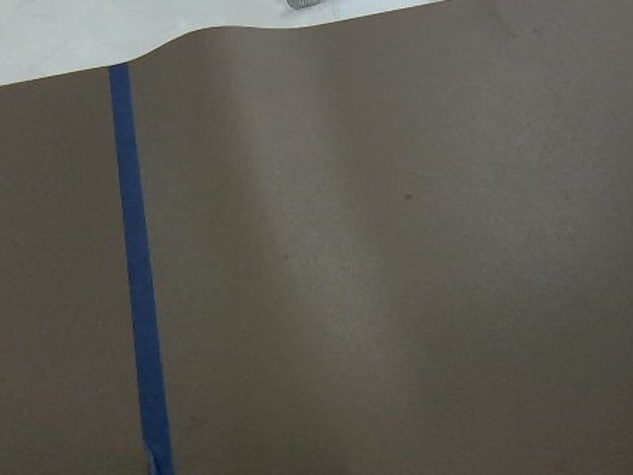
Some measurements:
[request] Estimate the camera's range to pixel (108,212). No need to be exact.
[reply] It's about 30 centimeters away.
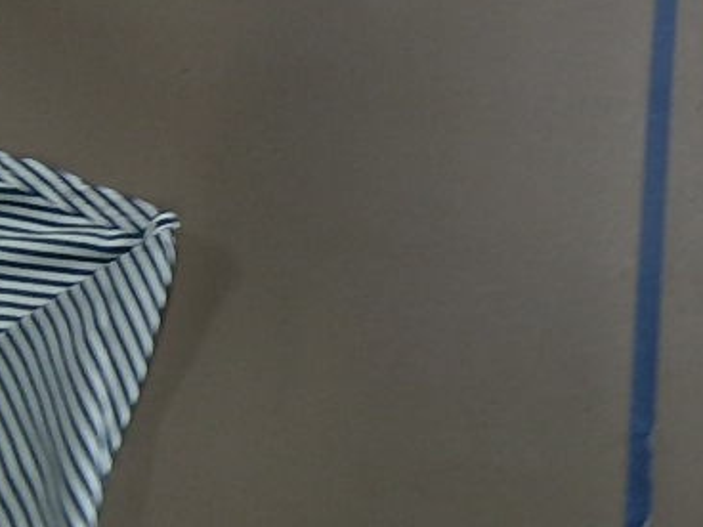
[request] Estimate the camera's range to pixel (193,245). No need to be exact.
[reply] It's about 39 centimeters away.
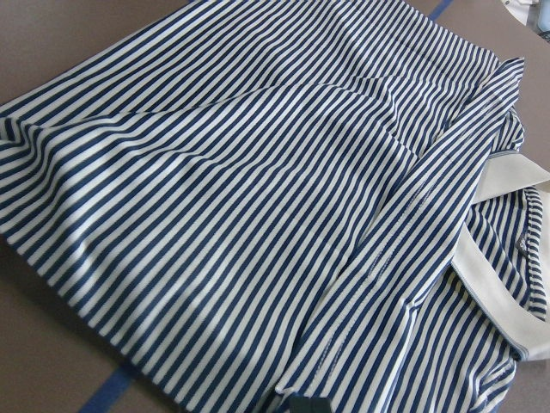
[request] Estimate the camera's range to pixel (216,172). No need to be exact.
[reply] It's about 23 centimeters away.
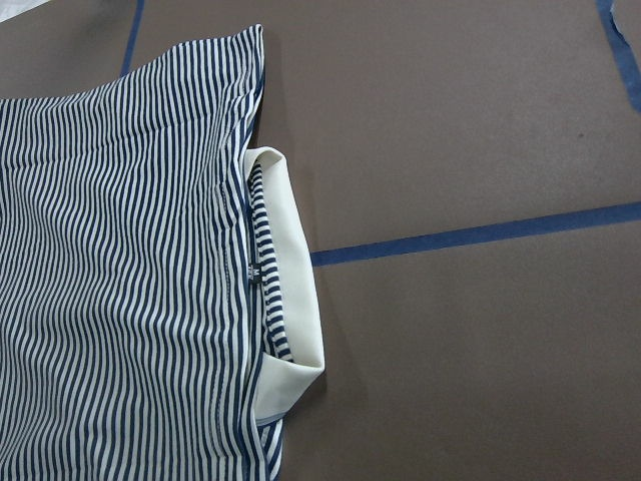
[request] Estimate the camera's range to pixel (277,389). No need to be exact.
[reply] It's about 25 centimeters away.
